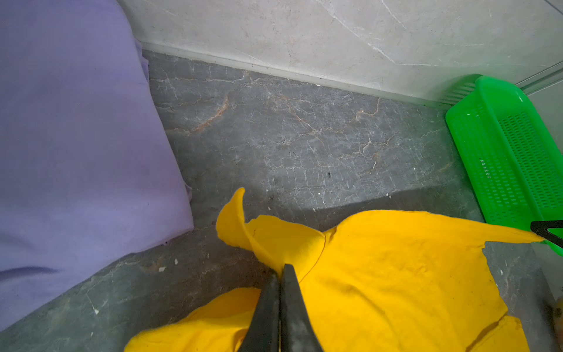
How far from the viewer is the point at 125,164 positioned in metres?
0.190

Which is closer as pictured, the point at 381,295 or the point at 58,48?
the point at 58,48

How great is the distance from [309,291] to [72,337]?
0.238m

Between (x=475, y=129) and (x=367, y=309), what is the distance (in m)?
0.453

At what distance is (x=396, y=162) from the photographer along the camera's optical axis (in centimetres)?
40.3

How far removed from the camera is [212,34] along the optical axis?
0.296 meters

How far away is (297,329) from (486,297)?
1.746 ft

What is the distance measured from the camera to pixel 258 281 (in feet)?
0.798

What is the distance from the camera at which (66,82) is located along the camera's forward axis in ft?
0.627

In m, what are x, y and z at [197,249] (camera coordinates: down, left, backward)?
(0.089, 0.098, -0.230)

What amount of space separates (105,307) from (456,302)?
1.689 feet

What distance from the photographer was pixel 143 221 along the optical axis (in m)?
0.187

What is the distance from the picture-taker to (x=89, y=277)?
0.615 ft

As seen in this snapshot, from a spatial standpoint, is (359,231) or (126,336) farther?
(359,231)

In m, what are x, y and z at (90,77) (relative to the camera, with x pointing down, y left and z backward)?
(-0.087, 0.195, -0.201)

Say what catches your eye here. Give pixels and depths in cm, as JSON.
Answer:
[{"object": "lavender t-shirt", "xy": [76, 137], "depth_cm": 18.1}, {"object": "cloth", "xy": [380, 274], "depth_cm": 30.9}]

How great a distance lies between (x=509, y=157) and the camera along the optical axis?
39.8 centimetres

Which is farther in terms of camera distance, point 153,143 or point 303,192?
point 303,192
